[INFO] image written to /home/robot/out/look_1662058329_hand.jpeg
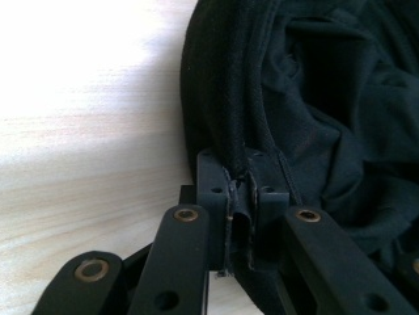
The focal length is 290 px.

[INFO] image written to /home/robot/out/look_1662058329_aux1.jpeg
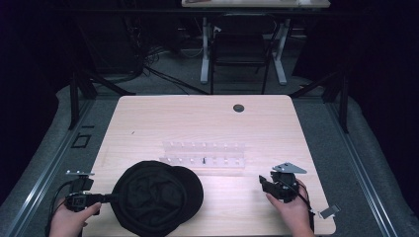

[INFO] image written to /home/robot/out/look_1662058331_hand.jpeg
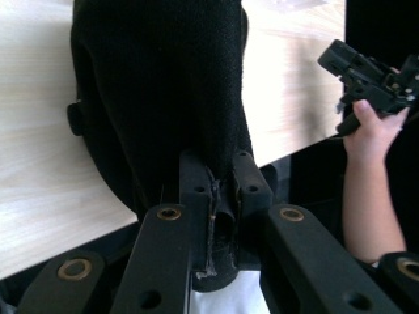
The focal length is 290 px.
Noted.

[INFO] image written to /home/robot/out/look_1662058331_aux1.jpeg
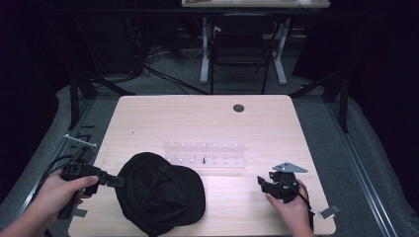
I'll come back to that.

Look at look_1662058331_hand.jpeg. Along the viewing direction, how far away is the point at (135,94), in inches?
About 4.2 inches.
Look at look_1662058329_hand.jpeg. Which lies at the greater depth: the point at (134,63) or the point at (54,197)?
The point at (134,63).
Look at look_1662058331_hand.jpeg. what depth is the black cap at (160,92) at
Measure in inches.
About 4.7 inches.
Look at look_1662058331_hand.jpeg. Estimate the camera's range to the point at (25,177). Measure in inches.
About 8.0 inches.
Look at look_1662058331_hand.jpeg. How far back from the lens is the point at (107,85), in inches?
About 4.1 inches.
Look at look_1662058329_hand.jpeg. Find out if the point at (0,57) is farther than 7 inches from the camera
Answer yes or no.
No.
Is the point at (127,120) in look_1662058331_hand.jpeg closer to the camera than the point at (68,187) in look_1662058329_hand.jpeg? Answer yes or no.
Yes.
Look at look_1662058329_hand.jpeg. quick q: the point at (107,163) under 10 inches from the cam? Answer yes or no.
Yes.
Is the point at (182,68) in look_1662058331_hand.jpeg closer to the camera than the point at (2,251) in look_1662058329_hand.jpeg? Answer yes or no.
Yes.
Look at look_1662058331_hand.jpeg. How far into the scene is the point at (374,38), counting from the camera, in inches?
About 48.2 inches.
